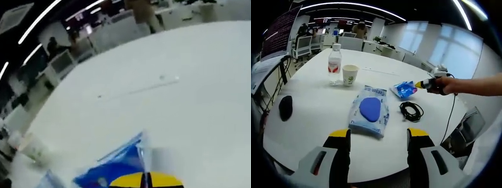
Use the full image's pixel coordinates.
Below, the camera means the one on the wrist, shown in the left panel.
From the lens, the cup near (34, 147) is about 10 inches away.
From the lens, the small blue packet near (113, 173) is about 6 inches away.
From the lens, the surface at (202, 159) is about 6 inches away.
From the lens, the surface at (75, 19) is about 124 inches away.
From the lens, the surface at (66, 107) is about 19 inches away.
From the lens, the surface at (120, 138) is about 10 inches away.
In this photo, of the surface at (67, 57) and the surface at (42, 129), the more distant one is the surface at (67, 57).
Seen from the camera, the surface at (174, 25) lies at a depth of 98 inches.
